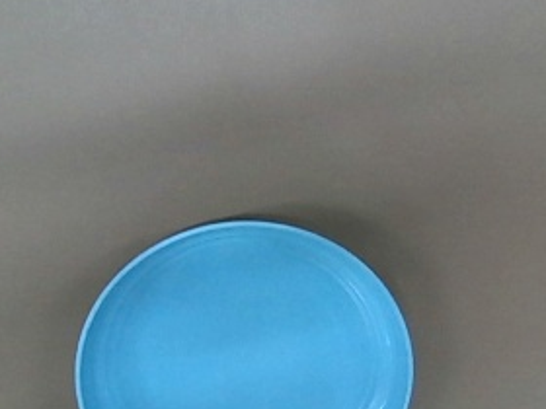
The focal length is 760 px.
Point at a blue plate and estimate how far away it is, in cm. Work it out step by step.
Location: (244, 353)
Edge pixels: (77, 371), (412, 371)
Size in pixels = 412 − 77 = 335 px
Real size ≈ 19.7 cm
Distance = focal length × real size ÷ size in pixels = 760 × 19.7 ÷ 335 = 44.7 cm
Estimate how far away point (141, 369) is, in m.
0.457
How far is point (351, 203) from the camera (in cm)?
44.2
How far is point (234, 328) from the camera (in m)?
0.455
